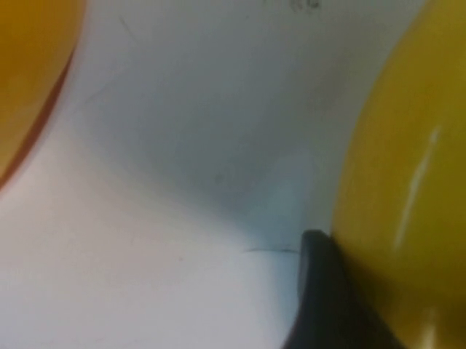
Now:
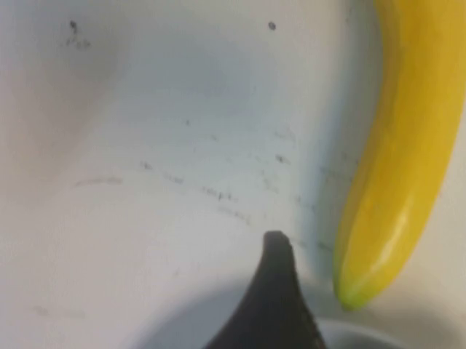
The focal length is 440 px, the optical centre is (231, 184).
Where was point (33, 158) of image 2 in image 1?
[182, 190]
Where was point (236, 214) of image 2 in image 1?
out of view
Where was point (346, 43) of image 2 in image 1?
out of view
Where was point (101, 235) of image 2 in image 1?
[277, 324]
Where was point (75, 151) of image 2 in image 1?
[256, 188]
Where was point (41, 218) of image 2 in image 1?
[183, 286]
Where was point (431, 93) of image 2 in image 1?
out of view
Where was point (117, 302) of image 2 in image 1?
out of view
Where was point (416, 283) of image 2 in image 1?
out of view
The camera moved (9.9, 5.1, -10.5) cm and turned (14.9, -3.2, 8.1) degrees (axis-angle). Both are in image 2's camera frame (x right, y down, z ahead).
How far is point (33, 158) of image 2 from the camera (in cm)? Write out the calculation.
Same point in image 1: (182, 190)
Lens distortion: small
Without the rotation = (182, 190) rotated by (-14.9, 3.2, -8.1) degrees = (215, 312)
Shift in x = 215 − 33 = 182 px
Pixels from centre = 215 − 231 = -16 px
Depth = (focal length × move right − pixels from centre × move ahead) ÷ shift = (440 × 9.9 − (-16) × (-10.5)) ÷ 182 = (4356 − 168) ÷ 182 = 4188 ÷ 182 = 23.0 cm
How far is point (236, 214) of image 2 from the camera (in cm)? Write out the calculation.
Same point in image 1: out of view, so can't triangulate
Depth by eye ≈ 22.7 cm
